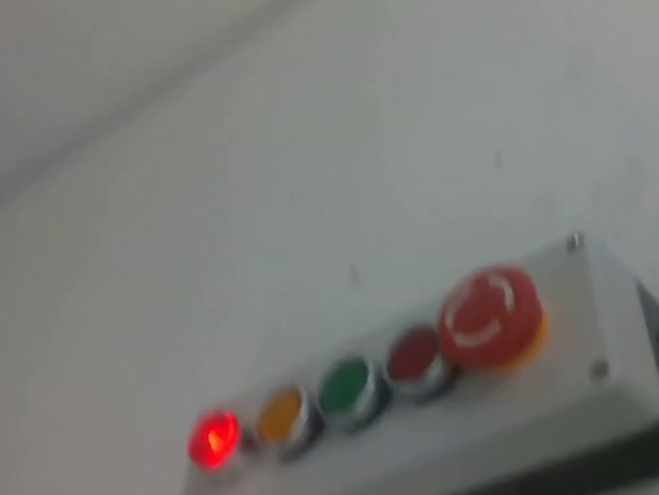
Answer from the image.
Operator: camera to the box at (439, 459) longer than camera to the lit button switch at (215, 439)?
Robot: No
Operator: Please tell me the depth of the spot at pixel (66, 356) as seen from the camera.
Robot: ~75.0 centimeters
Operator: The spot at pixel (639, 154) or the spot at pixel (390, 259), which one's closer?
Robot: The spot at pixel (639, 154)
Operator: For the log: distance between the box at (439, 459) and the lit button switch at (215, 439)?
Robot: ~10.7 centimeters
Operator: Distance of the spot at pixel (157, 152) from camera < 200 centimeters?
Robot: Yes
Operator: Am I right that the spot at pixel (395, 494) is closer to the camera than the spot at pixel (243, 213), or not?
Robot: Yes
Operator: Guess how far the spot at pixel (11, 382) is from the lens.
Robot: ~79.3 centimeters
